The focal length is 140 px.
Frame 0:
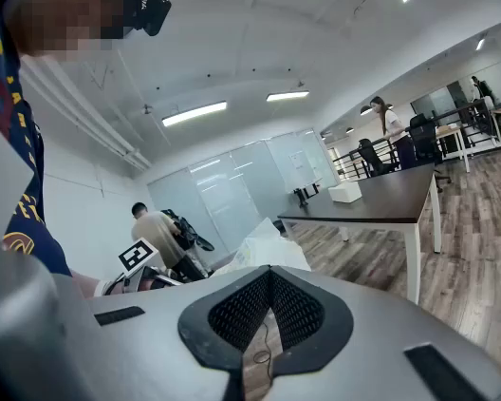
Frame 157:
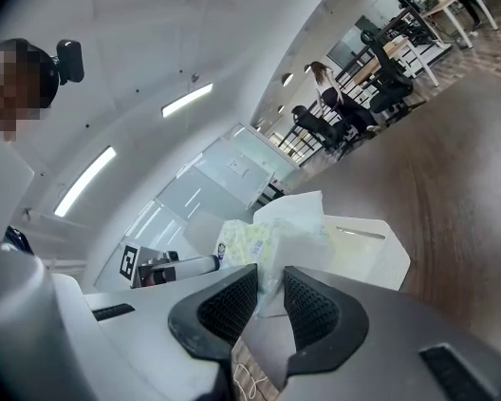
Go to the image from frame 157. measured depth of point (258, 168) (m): 3.64
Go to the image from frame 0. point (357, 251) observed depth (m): 1.28
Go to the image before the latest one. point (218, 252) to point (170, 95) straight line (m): 3.57
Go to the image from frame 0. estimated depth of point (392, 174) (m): 0.81
